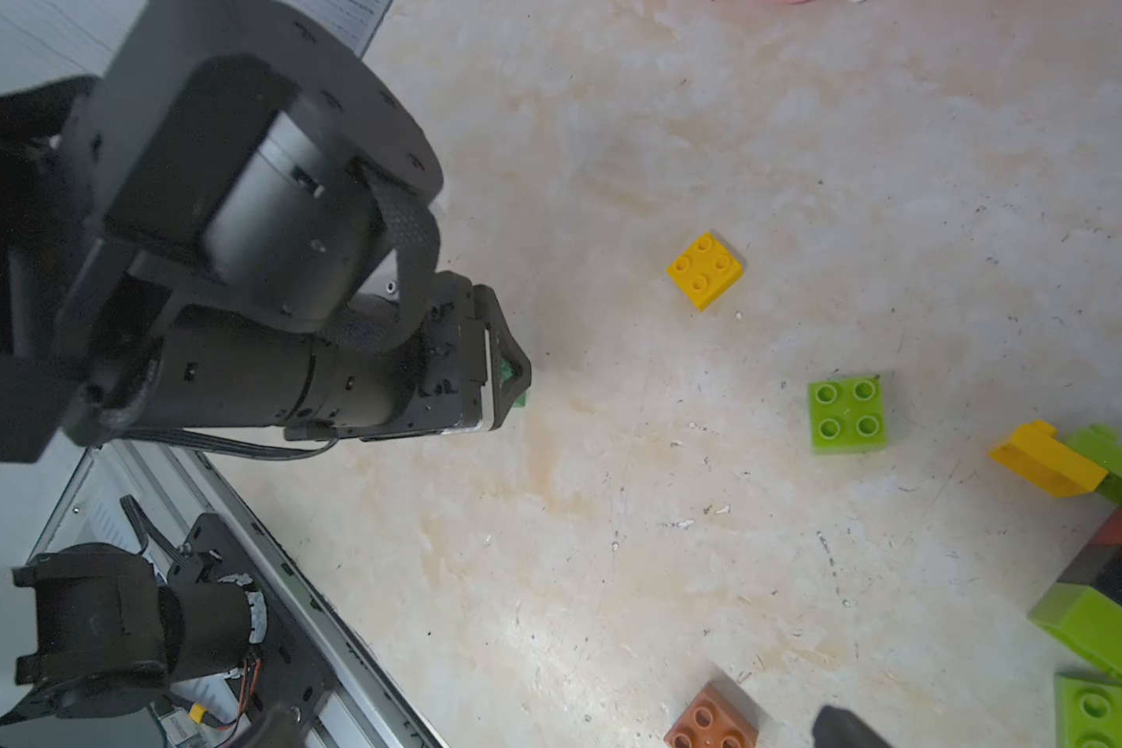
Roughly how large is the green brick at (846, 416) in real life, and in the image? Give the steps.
Physical size ≈ 3.3 cm
Edges: (842, 379), (851, 452)
Size in the image = √((851 - 842)² + (452 - 379)²) = 74 px
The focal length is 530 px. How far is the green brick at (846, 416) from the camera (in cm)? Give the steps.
Depth = focal length · physical size / size in the image = 530 · 3.3 / 74 = 23.6 cm
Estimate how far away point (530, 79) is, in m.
0.40
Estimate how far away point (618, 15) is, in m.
0.38
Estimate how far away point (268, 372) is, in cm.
17.7
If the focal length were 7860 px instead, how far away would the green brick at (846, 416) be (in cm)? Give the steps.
Depth = focal length · physical size / size in the image = 7860 · 3.3 / 74 = 350.5 cm
